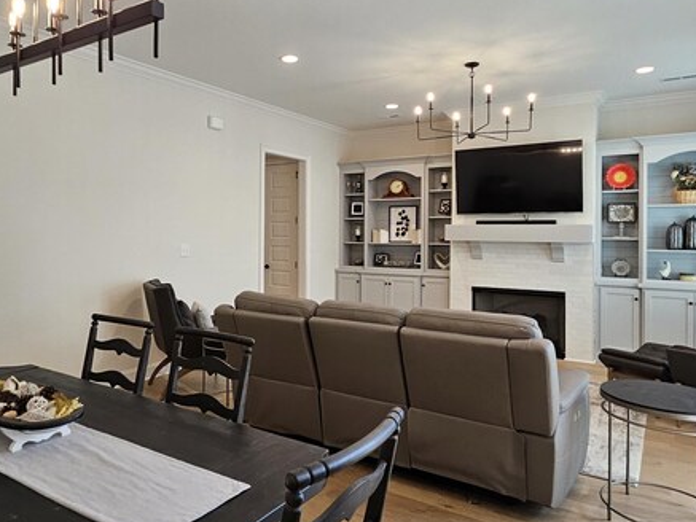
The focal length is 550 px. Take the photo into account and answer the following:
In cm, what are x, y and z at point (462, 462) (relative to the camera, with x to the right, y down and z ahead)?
(56, 100, 285)

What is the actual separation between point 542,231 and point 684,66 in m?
1.97

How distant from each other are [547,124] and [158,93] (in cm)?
413

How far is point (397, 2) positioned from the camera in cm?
340

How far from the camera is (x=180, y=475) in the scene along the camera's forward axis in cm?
142

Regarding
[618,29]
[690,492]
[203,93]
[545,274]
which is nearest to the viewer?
[690,492]

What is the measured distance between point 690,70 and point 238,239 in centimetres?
453

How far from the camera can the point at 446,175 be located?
7.20 meters

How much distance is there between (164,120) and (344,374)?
124 inches

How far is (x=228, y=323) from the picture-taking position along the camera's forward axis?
3317mm

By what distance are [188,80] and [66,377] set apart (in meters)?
3.56

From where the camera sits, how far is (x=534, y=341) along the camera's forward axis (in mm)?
2542

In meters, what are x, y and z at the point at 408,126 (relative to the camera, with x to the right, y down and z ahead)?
(0.80, -1.83, 7.39)

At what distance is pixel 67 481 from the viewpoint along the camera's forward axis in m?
1.36

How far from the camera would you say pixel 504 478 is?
9.05ft

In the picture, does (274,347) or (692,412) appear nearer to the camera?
(692,412)

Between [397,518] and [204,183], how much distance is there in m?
3.66

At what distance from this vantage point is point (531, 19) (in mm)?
3783

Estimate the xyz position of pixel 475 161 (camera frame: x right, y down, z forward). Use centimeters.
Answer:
(147, -117, 649)

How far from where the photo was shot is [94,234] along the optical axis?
4.24 m

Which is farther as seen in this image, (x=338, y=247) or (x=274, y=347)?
(x=338, y=247)

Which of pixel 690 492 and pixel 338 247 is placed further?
pixel 338 247

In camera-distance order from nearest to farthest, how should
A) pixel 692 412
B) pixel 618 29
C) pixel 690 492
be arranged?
pixel 692 412 → pixel 690 492 → pixel 618 29
